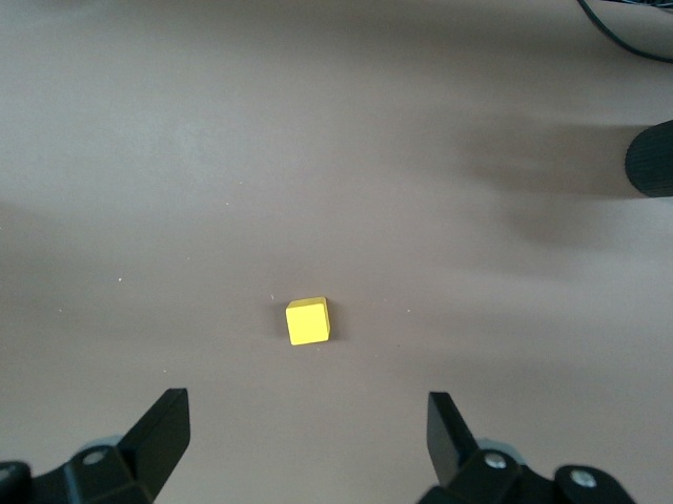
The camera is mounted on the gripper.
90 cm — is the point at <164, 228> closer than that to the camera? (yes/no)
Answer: yes
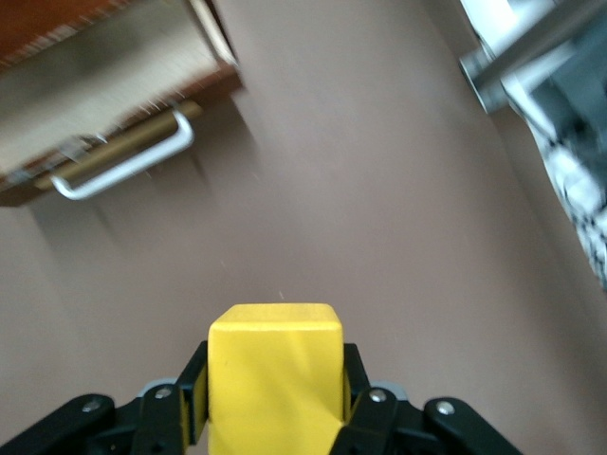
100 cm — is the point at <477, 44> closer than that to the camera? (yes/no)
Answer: yes
